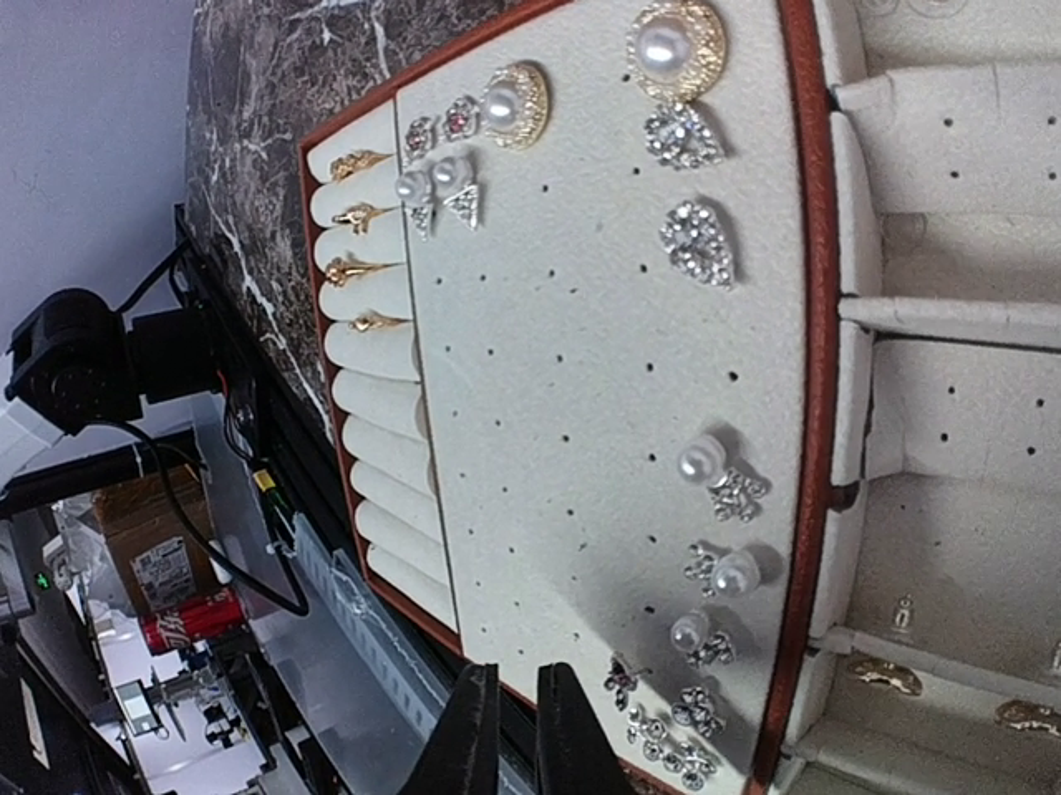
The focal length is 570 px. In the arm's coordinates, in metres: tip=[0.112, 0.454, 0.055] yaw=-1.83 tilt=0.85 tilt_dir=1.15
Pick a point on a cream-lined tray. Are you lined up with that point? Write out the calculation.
Cream-lined tray: pixel (564, 416)
Going straight down, the gripper lands at: (587, 640)
Offset right in the picture ≈ -0.009 m
Offset up in the picture ≈ 0.045 m
Picture right, in the arm's axes = (cos(yaw), sin(yaw)) = (cos(-1.83), sin(-1.83)) = (-0.256, -0.967)
Picture up, in the arm's axes = (-sin(yaw), cos(yaw)) = (0.967, -0.256)
Move = offset right × picture right + offset up × picture up = -0.009 × (-0.256, -0.967) + 0.045 × (0.967, -0.256) = (0.046, -0.003) m
New position = tip + move = (0.112, 0.454) + (0.046, -0.003) = (0.158, 0.451) m
Distance to move = √(0.046² + (-0.003)²) = 0.046 m
Lined up (within 0.02 m)? 0.046 ≥ 0.02, so no
